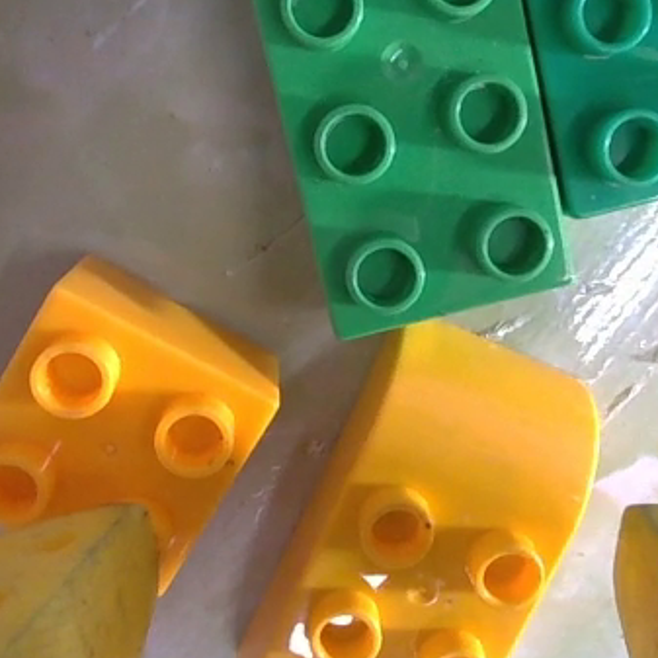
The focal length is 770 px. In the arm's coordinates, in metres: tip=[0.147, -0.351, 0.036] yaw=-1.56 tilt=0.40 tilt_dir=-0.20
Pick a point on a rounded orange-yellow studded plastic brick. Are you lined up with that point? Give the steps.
Rounded orange-yellow studded plastic brick: pixel (424, 535)
Spot straight below the gripper: (380, 474)
Error right in the image ≈ 0.006 m
Error up in the image ≈ -0.007 m
Image right, in the arm's axes = (cos(yaw), sin(yaw)) = (cos(-1.56), sin(-1.56)) = (0.011, -1.000)
Image up, in the arm's axes = (-sin(yaw), cos(yaw)) = (1.000, 0.011)
Move = error right · image right + error up · image up = 0.006 · (0.011, -1.000) + (-0.007) · (1.000, 0.011) = (-0.007, -0.006) m
New position = tip + move = (0.147, -0.351) + (-0.007, -0.006) = (0.140, -0.357) m
Distance to move = √((-0.007)² + (-0.006)²) = 0.009 m
Lined up (within 0.02 m)? 0.009 < 0.02, so yes
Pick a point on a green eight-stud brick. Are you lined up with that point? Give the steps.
Green eight-stud brick: pixel (395, 59)
Spot straight below the gripper: (380, 474)
Error right in the image ≈ 0.002 m
Error up in the image ≈ 0.053 m
Image right, in the arm's axes = (cos(yaw), sin(yaw)) = (cos(-1.56), sin(-1.56)) = (0.011, -1.000)
Image up, in the arm's axes = (-sin(yaw), cos(yaw)) = (1.000, 0.011)
Move = error right · image right + error up · image up = 0.002 · (0.011, -1.000) + 0.053 · (1.000, 0.011) = (0.053, -0.001) m
New position = tip + move = (0.147, -0.351) + (0.053, -0.001) = (0.200, -0.352) m
Distance to move = √(0.053² + (-0.001)²) = 0.053 m
Lined up (within 0.02 m)? 0.053 ≥ 0.02, so no
